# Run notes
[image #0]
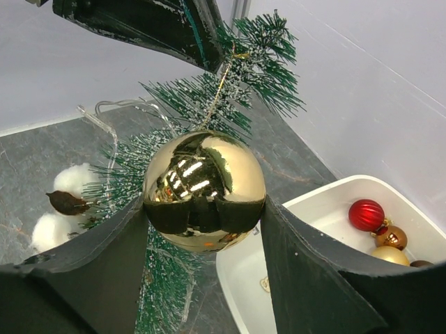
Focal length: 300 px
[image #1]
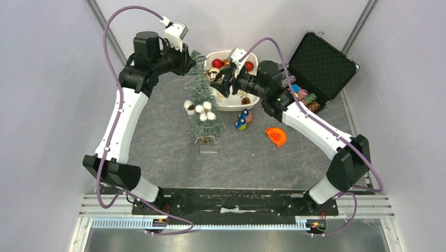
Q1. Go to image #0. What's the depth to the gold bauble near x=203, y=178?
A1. 12.5 centimeters.

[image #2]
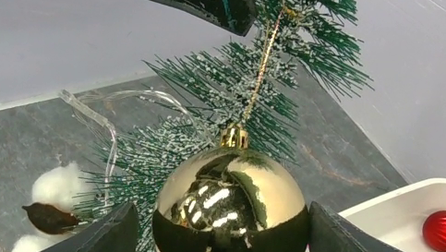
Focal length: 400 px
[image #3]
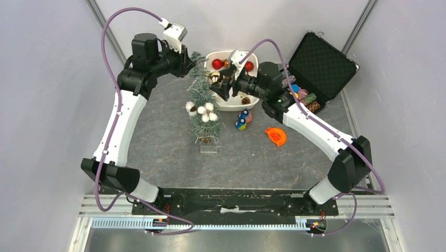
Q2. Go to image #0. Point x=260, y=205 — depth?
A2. 13.0 centimeters.

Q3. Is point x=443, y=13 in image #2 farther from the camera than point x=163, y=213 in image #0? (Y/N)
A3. Y.

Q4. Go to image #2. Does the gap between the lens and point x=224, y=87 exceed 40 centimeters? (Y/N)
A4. N.

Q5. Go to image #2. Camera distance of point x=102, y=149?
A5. 59.5 centimeters.

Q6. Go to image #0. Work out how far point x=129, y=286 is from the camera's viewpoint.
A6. 10.3 centimeters.

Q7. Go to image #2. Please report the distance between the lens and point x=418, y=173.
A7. 60.0 centimeters.

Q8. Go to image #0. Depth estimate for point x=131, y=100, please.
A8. 69.8 centimeters.

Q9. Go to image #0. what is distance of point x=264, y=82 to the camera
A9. 18.3 centimeters.

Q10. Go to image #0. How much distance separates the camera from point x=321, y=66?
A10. 59.1 centimeters.

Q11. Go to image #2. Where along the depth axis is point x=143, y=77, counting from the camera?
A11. 72.0 centimeters.

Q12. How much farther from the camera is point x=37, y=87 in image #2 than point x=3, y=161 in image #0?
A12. 16.5 centimeters.

